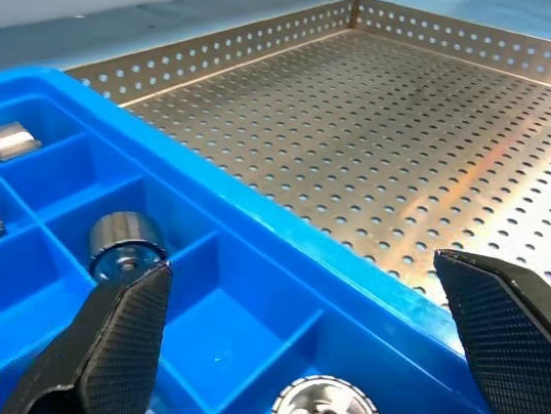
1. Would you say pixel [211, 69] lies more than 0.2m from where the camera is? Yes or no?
Yes.
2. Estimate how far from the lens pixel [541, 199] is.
From the viewpoint of this photo, pixel [541, 199] is 0.284m away.
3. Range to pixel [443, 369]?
Pixel [443, 369] lies at roughly 0.113m from the camera.
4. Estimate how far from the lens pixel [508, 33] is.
The camera is separated from pixel [508, 33] by 0.455m.
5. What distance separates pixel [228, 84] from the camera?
As far as I can tell, pixel [228, 84] is 0.408m from the camera.
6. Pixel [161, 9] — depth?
Pixel [161, 9] is at a depth of 0.637m.
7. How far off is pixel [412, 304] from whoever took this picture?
From the viewpoint of this photo, pixel [412, 304] is 0.122m away.
